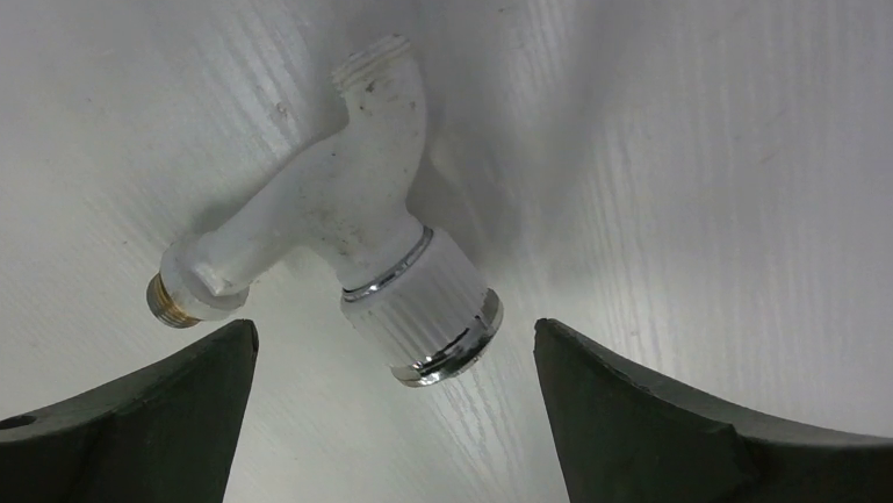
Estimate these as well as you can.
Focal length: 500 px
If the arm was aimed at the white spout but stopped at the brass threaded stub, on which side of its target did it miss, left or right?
left
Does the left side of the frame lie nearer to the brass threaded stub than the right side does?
yes
